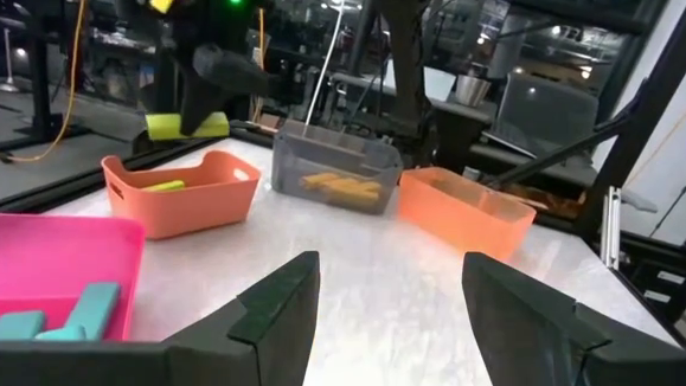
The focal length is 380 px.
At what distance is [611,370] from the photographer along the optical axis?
50 millimetres

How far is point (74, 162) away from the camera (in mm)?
2382

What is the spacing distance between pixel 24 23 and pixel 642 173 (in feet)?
13.88

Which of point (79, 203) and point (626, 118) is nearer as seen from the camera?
point (79, 203)

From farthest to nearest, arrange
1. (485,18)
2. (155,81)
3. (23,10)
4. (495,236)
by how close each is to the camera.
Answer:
(485,18)
(23,10)
(155,81)
(495,236)

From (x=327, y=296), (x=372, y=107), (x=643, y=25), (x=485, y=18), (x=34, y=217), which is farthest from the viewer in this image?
(x=485, y=18)

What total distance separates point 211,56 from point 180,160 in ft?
1.11

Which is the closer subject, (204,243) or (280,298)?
(280,298)

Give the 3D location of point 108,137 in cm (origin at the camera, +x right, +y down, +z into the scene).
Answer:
(-175.5, -41.1, 287.9)

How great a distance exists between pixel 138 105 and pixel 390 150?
323.6cm

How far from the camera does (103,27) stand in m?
2.15

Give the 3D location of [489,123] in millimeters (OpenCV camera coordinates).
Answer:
(400, -188, 1043)

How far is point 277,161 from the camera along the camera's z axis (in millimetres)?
558

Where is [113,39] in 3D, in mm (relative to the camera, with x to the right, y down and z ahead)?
(-1239, -826, 2087)

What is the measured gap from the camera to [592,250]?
0.66m

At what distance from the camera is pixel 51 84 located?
104.09 inches

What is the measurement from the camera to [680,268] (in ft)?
2.23

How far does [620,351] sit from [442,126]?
3.301ft

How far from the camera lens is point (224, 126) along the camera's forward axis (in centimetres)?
38.7

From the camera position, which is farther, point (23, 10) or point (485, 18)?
point (485, 18)

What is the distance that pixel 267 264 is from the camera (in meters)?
0.39

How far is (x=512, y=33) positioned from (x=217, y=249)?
3.91 metres

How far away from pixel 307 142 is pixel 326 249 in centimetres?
17.1
